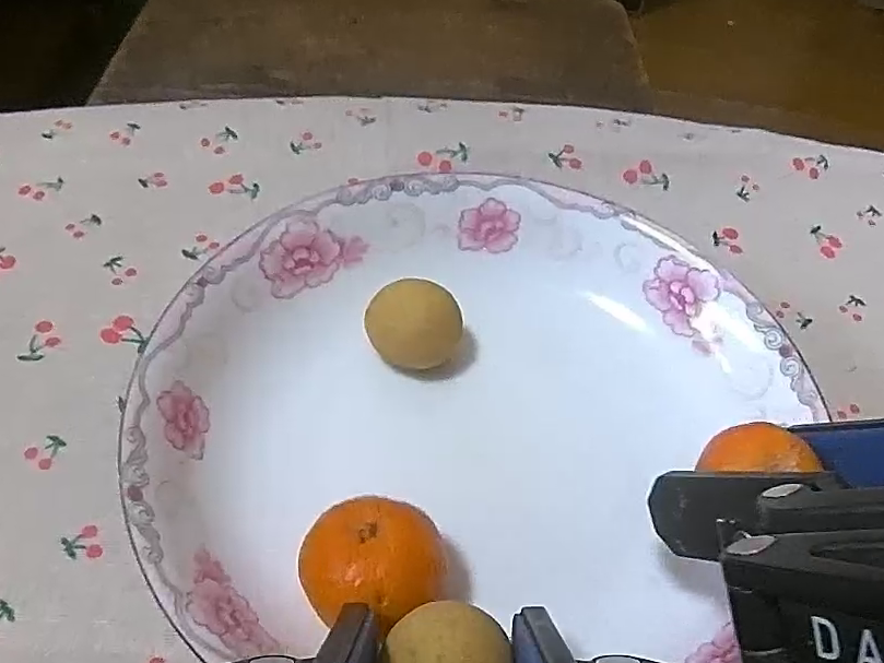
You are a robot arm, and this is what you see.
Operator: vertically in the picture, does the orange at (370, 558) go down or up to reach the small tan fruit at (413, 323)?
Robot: Up
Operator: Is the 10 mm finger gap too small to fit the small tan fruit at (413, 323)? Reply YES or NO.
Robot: YES
